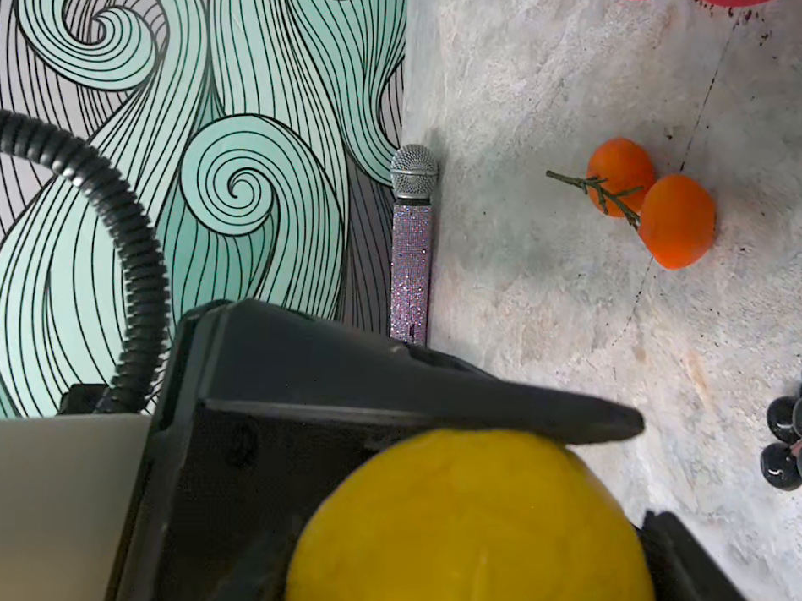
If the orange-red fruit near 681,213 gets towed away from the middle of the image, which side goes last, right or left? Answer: left
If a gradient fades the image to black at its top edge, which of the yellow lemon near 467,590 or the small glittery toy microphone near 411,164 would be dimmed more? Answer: the small glittery toy microphone
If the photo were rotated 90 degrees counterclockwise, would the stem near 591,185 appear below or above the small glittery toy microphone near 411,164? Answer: above
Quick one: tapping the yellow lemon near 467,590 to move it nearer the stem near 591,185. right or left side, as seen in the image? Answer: left
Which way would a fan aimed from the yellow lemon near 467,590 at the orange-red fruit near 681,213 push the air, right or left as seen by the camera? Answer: right
